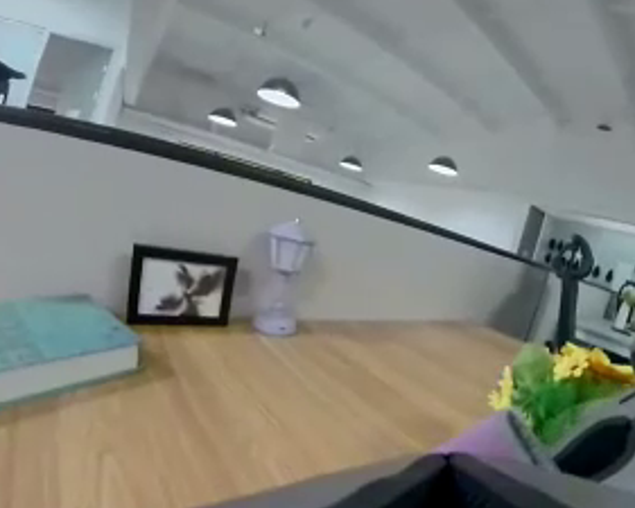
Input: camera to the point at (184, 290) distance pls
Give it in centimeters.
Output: about 52.4 centimeters
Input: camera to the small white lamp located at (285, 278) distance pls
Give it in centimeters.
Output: about 58.7 centimeters
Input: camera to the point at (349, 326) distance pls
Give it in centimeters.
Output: about 68.9 centimeters
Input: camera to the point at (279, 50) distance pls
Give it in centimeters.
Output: about 487.8 centimeters
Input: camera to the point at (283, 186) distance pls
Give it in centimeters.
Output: about 59.9 centimeters
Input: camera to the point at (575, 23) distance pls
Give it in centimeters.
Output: about 251.9 centimeters
